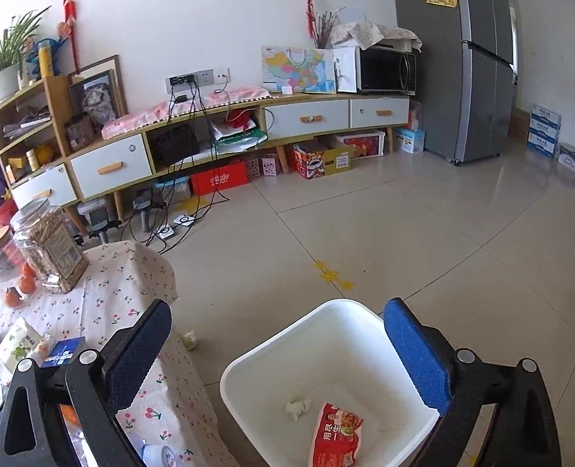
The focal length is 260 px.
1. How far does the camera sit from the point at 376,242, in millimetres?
871 millimeters.
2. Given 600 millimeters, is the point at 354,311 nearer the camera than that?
Yep.
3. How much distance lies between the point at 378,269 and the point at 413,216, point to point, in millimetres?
362 millimeters.
